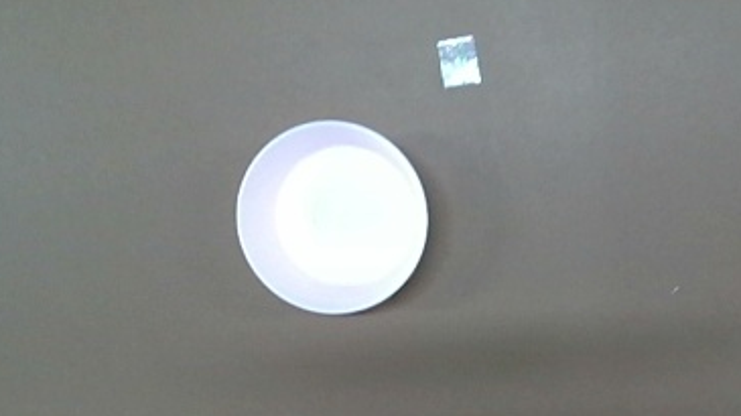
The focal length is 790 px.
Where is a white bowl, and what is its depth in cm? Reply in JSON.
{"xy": [331, 195], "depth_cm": 52.0}
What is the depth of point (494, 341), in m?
0.531
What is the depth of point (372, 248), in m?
0.524
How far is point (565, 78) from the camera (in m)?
0.505
